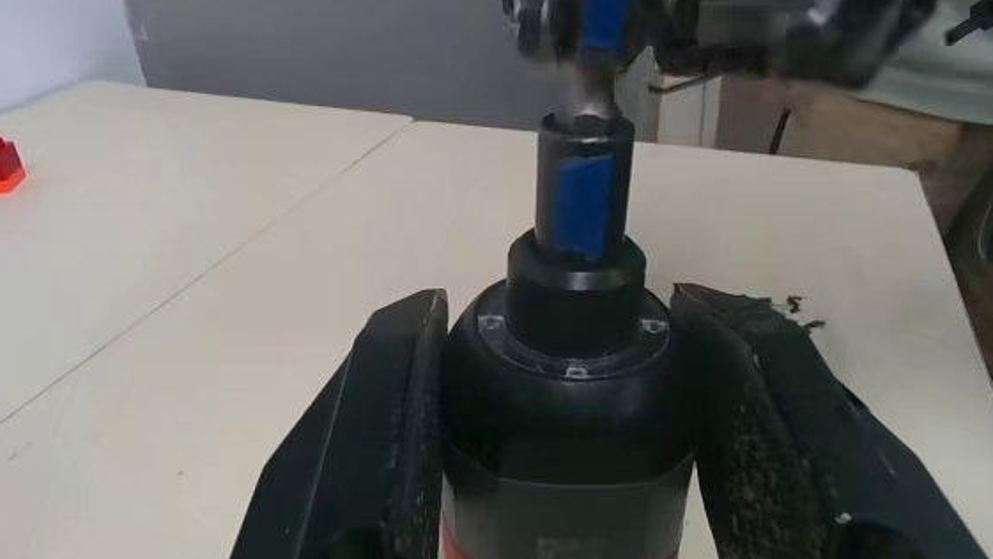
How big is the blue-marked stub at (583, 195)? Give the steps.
True size ≈ 1.1 cm
Endpoints: (580, 253), (586, 157)
Size in pixels = sqrt((586 - 580)^2 + (253 - 157)^2) = 96 px
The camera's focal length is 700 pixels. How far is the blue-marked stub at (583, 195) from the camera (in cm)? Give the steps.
Depth = focal length * true size / size in pixels = 700 * 1.1 / 96 = 8.0 cm
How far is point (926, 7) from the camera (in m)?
0.087
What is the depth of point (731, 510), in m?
0.076
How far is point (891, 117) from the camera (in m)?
0.747
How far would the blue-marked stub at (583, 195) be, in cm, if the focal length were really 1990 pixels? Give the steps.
Depth = focal length * true size / size in pixels = 1990 * 1.1 / 96 = 22.8 cm
